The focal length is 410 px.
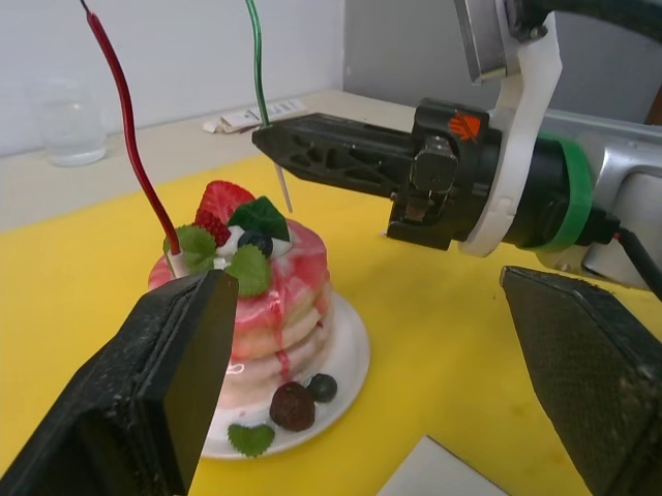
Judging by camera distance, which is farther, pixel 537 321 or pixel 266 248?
pixel 266 248

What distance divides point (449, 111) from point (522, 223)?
5.2 centimetres

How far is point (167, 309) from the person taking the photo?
73 mm

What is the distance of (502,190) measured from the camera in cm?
15.1

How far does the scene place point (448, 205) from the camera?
0.16 m

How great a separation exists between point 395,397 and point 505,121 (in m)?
0.14

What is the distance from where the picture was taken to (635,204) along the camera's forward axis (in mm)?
153

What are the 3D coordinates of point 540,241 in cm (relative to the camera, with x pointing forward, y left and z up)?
(16.0, -8.3, 0.1)

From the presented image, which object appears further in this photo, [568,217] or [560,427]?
[568,217]

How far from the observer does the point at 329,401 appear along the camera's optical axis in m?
0.19

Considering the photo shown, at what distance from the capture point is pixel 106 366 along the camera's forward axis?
0.201ft

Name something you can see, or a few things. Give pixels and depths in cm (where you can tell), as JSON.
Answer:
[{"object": "cake", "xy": [249, 300], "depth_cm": 16.3}, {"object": "green candle", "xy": [257, 67]}]

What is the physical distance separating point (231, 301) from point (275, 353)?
89mm

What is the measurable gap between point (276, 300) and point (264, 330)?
0.01 m

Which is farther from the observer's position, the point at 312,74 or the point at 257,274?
the point at 312,74

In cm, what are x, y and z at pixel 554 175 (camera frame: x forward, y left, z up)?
(15.2, -8.4, 2.6)

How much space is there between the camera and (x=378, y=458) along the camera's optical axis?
0.18 m

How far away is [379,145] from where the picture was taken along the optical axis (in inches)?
6.69
